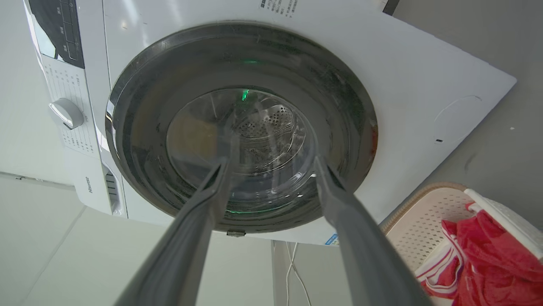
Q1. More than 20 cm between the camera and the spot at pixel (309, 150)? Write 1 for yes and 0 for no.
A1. 1

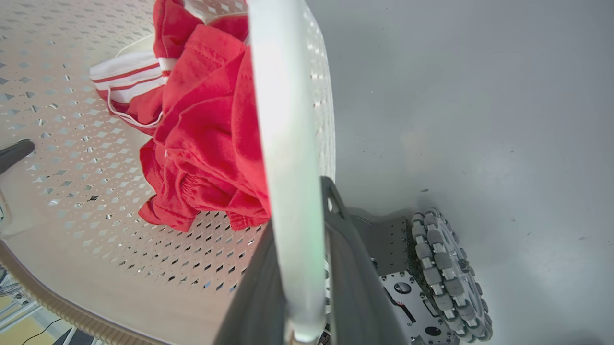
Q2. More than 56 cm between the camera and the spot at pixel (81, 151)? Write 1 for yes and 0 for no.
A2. 0

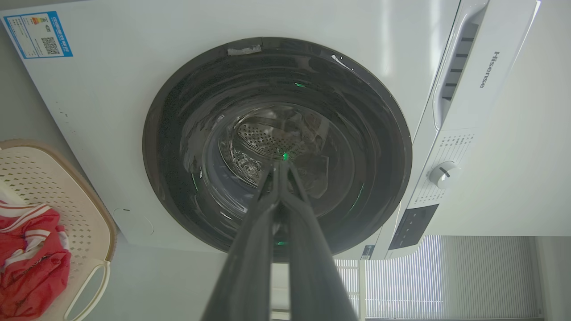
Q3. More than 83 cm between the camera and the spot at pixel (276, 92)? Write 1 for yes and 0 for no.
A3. 0

